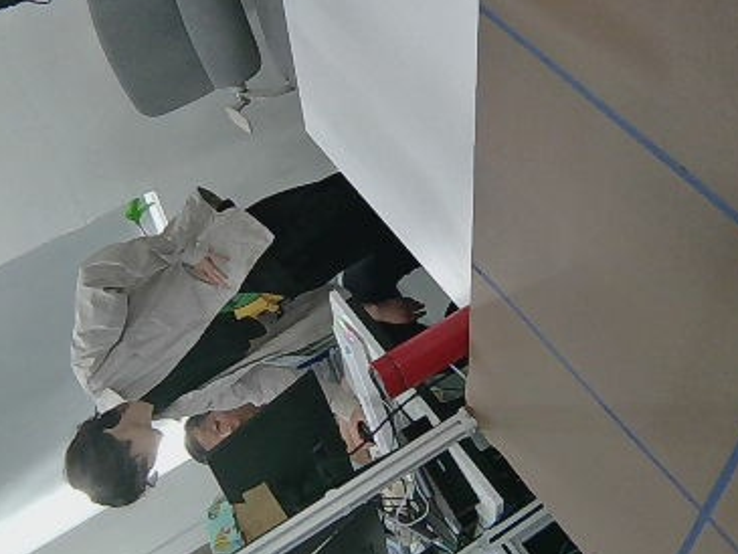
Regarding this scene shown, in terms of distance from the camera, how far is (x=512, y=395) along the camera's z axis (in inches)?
50.93

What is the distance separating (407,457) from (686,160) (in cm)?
83.5

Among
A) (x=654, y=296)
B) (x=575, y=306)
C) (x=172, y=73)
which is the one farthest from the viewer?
(x=172, y=73)

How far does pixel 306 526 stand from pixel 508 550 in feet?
2.448

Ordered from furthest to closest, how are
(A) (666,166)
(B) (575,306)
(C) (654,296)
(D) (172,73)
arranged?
(D) (172,73) > (B) (575,306) > (C) (654,296) > (A) (666,166)

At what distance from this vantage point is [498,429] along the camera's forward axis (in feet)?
4.641

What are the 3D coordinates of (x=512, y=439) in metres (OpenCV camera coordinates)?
(0.211, 0.239, 1.385)

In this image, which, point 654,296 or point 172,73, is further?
point 172,73

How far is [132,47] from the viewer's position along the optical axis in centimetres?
282.8

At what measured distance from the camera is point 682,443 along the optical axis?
0.938m

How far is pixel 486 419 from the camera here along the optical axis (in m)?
1.441

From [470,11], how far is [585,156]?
0.339 metres

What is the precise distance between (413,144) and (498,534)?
3.171 ft

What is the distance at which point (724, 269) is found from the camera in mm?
738

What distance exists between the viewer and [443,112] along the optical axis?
4.222ft

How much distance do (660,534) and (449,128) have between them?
1.941ft

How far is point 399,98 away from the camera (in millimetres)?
1402

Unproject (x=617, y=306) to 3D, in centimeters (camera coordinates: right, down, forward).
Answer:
(24.4, 2.9, 91.5)

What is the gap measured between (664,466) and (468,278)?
1.852 ft

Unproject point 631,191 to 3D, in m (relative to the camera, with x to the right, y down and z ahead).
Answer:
(0.225, -0.074, 0.795)

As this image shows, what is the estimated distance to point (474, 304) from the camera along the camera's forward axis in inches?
49.08

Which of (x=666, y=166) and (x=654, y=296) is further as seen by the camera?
(x=654, y=296)
